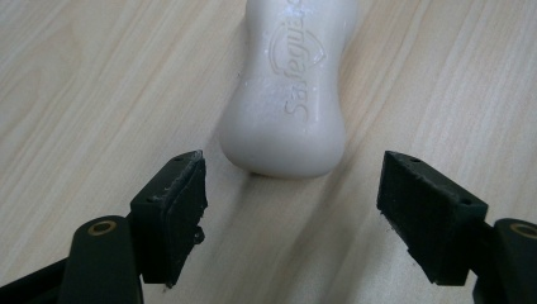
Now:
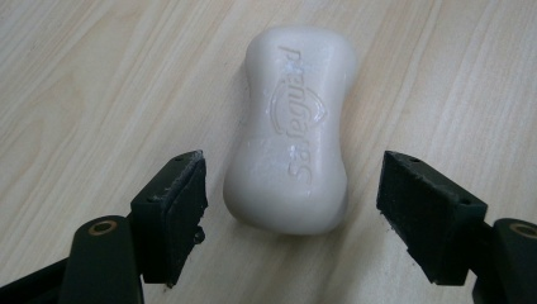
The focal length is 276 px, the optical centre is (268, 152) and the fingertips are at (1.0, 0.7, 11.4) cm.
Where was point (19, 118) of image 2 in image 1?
[17, 67]
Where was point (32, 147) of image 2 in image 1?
[29, 96]
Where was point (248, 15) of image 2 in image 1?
out of view
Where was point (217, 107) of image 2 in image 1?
[216, 60]
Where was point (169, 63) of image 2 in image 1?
[169, 17]
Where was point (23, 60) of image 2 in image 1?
[21, 9]
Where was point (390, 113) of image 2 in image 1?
[390, 69]
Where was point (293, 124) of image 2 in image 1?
[291, 65]
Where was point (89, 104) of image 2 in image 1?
[88, 55]
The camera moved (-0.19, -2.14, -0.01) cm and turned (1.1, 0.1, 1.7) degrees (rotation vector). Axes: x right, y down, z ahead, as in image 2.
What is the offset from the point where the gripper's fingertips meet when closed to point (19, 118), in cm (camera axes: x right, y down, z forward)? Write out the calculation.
Same point in image 1: (17, 67)
Lens distortion: small
Corrected for the turn = (17, 67) rotated by (-1.1, -0.1, -1.7) degrees = (15, 80)
Disparity in y = 80 − 118 = -38 px
Pixels from centre = 80 − 152 = -72 px
Depth = (focal length × move down − pixels from centre × move ahead) / disparity = (276 × (-2.14) − (-72) × (-0.01)) / (-38) = (-590.64 − 0.72) / (-38) = -591.36 / (-38) = 15.6 cm
Right of the camera = (x − centre x) × depth / focal length = (19 − 268) × 15.6 / 276 = -14.1 cm
Down from the camera = (y − centre y) × depth / focal length = (118 − 152) × 15.6 / 276 = -1.9 cm
Offset = (right, down, depth) − fingertips = (-14.1, -1.9, 15.6) − (1.0, 0.7, 11.4) = (-15.1, -2.6, 4.2) cm
Between the fingers? no
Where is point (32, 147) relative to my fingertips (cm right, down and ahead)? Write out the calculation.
Same point in image 1: (29, 96)
Lens distortion: small
Corrected for the turn = (29, 96) rotated by (-1.1, -0.1, -1.7) degrees = (28, 109)
Disparity in y = 109 − 147 = -38 px
Pixels from centre = 109 − 152 = -43 px
Depth = (focal length × move down − pixels from centre × move ahead) / disparity = (276 × (-2.14) − (-43) × (-0.01)) / (-38) = (-590.64 − 0.43) / (-38) = -591.07 / (-38) = 15.6 cm
Right of the camera ≈ -13.5 cm
Down from the camera ≈ -0.3 cm
Offset = (right, down, depth) − fingertips = (-13.5, -0.3, 15.6) − (1.0, 0.7, 11.4) = (-14.5, -1.0, 4.2) cm
Between the fingers? no
